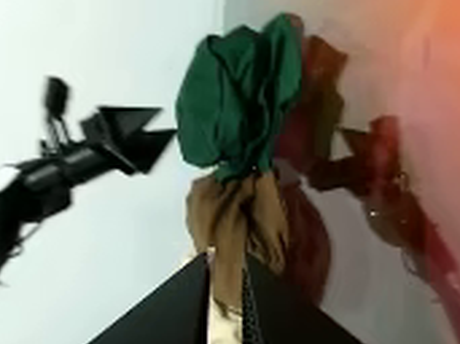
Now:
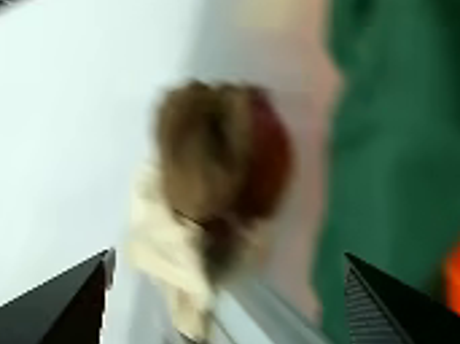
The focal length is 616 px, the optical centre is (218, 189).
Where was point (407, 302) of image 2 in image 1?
on the gripper
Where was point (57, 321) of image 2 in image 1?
on the gripper
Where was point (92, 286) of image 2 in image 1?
on the gripper
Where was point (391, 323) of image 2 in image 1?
on the gripper
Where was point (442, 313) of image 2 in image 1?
on the gripper
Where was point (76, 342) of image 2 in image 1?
on the gripper
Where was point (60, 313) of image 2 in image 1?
on the gripper
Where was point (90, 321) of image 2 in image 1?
on the gripper
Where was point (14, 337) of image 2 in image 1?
on the gripper
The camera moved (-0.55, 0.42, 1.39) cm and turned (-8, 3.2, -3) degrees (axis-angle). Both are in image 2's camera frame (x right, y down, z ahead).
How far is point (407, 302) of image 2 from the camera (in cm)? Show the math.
Match in image 1: it moves with the camera, so can't triangulate
Estimated depth ≈ 13.4 cm
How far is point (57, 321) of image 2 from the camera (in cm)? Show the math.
Match in image 1: it moves with the camera, so can't triangulate
Estimated depth ≈ 12.7 cm
